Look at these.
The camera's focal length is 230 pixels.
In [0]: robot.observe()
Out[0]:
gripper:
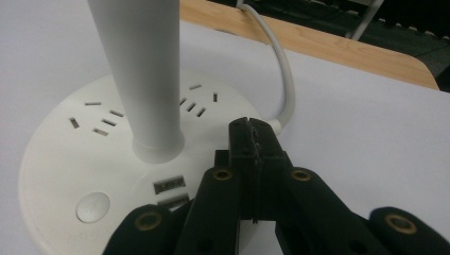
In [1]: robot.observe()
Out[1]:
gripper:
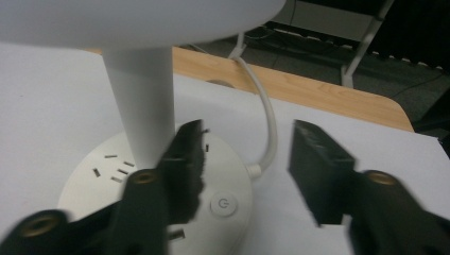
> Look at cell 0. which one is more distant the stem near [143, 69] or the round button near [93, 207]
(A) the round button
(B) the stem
(A)
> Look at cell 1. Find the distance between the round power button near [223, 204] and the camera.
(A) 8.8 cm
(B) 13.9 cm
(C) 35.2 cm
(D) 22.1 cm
(B)
